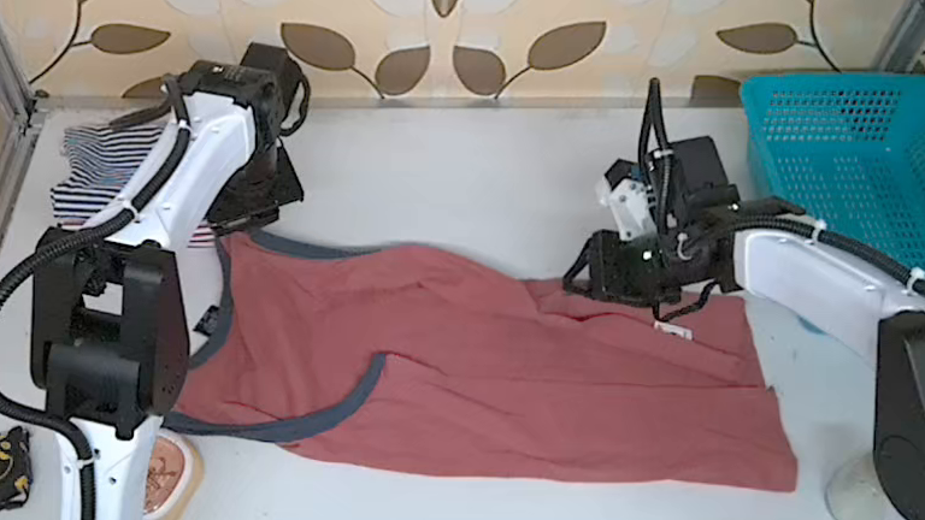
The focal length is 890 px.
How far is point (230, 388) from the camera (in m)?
0.950
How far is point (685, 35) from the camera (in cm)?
117.8
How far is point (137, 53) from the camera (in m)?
1.213
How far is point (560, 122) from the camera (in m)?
1.212
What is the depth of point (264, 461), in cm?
91.5
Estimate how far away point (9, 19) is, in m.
1.164
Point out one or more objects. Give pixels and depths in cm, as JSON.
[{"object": "black yellow tape measure", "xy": [0, 468], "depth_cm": 87.5}]
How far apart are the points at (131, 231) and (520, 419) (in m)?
0.504
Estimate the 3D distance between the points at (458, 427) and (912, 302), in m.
0.487
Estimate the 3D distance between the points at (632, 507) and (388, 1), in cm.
65.9
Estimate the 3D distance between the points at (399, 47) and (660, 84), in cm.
43.9
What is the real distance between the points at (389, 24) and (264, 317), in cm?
43.2
